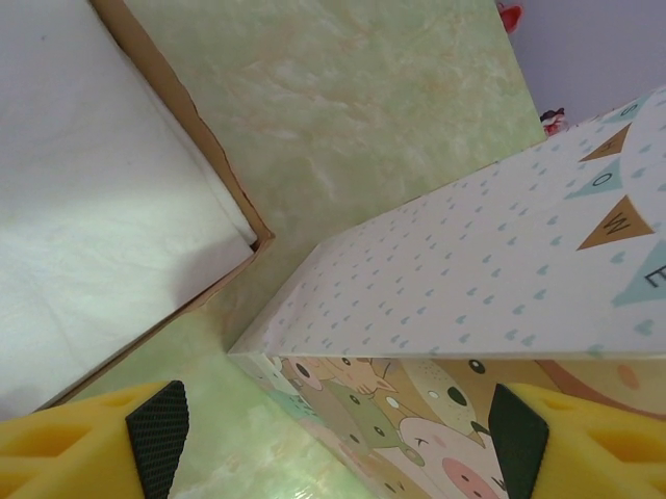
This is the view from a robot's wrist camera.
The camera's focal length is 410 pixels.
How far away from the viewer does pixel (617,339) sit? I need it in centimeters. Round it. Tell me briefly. Somewhere near 8 cm.
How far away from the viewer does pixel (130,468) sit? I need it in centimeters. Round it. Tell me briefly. Maybe 7 cm.
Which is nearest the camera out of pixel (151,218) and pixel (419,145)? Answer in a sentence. I'd say pixel (151,218).
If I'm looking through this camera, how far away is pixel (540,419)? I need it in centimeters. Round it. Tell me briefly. 7 cm or so.
